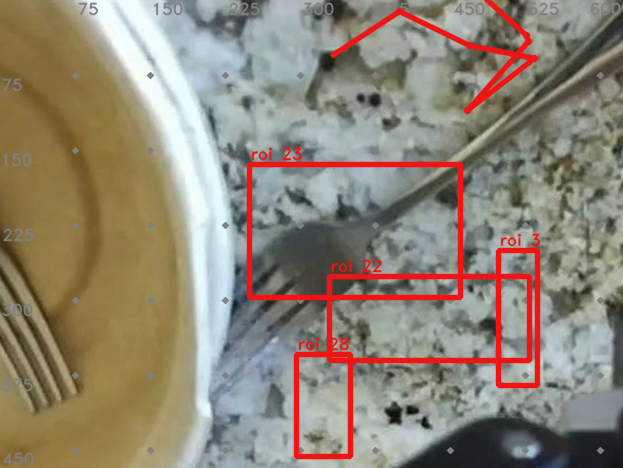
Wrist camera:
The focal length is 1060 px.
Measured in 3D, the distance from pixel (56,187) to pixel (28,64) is 3 cm.
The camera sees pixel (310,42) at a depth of 31 cm.
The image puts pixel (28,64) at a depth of 31 cm.
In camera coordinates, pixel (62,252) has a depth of 32 cm.
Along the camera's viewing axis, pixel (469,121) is 31 cm out.
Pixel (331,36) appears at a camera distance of 31 cm.
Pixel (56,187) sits 32 cm from the camera.
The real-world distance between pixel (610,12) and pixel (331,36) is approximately 8 cm.
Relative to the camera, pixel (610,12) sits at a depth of 29 cm.
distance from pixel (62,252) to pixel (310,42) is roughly 9 cm
